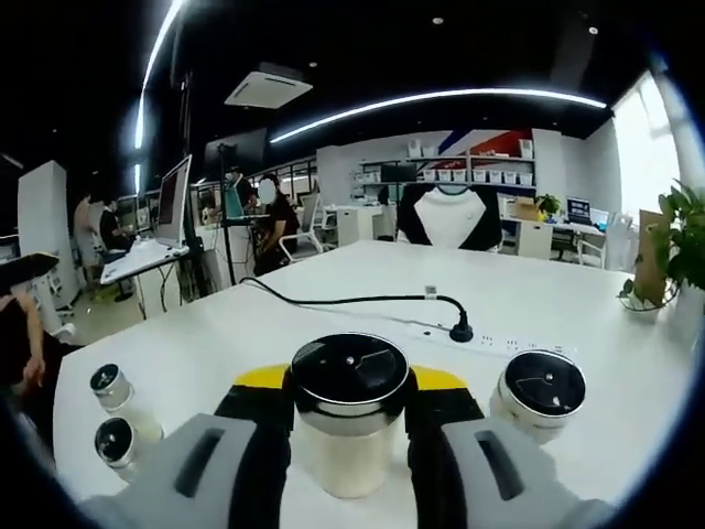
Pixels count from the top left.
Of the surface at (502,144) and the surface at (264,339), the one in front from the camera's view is the surface at (264,339).
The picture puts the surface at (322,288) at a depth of 0.53 m.
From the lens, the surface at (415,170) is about 3.36 m away.
